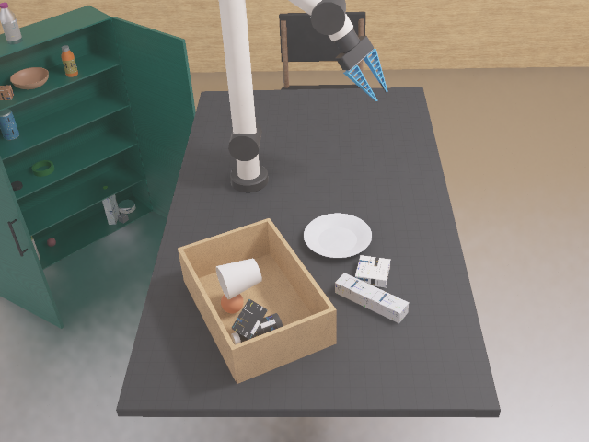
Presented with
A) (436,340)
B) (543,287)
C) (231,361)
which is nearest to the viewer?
(231,361)

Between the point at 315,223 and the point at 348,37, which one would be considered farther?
the point at 315,223

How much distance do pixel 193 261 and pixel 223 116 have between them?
85.2 centimetres

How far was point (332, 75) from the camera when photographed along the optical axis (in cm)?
461.9

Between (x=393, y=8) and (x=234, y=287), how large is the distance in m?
3.208

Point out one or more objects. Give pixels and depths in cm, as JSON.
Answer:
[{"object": "card", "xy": [249, 319], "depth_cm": 164.9}, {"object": "plate", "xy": [338, 235], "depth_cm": 196.5}]

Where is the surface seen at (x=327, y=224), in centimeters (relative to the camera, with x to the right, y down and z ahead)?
(9.5, 0.9, 199.6)

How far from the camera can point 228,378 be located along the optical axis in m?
1.595

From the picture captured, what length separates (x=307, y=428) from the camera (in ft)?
8.256

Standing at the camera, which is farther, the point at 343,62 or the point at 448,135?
the point at 448,135

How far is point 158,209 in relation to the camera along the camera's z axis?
349.7 cm

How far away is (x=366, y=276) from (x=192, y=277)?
453 mm

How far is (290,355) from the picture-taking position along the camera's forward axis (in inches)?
63.34

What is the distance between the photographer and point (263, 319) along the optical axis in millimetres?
1666

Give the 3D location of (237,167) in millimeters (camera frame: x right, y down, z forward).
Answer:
(-176, -167, 2129)

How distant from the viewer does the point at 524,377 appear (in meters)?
2.658

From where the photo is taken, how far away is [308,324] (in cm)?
157.2

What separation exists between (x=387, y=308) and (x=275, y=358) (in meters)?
0.313
